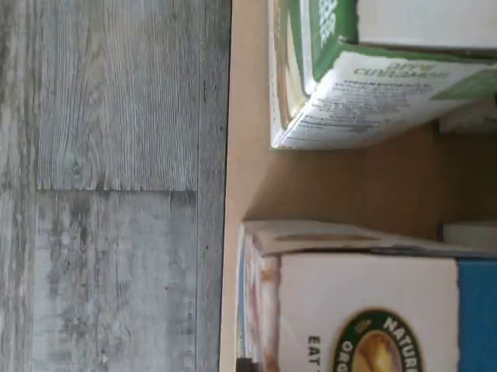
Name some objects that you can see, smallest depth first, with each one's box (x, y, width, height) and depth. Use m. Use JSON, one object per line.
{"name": "green and white box", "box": [269, 0, 228, 150], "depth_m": 0.129}
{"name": "green and white box", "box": [439, 97, 58, 38], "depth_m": 0.259}

